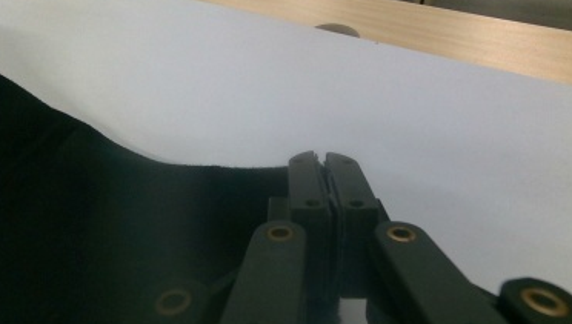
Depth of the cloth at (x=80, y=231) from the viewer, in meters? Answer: About 0.154 m
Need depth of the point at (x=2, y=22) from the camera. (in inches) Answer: About 12.5 in
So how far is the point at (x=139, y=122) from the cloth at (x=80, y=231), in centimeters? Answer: About 8.3 cm
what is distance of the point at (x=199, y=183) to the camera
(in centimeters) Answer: About 16.7 cm
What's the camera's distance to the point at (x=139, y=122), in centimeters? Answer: About 21.4 cm
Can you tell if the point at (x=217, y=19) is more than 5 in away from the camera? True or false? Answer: True
